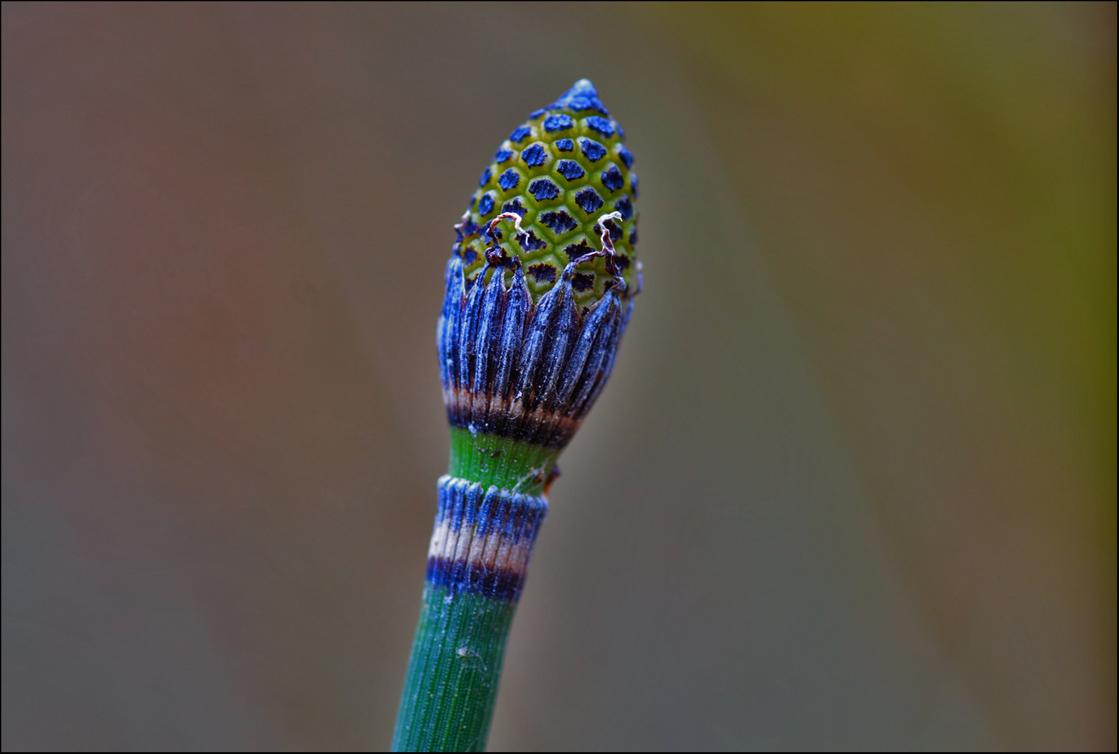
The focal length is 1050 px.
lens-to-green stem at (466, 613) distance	54 mm.
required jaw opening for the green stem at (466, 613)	5 mm.
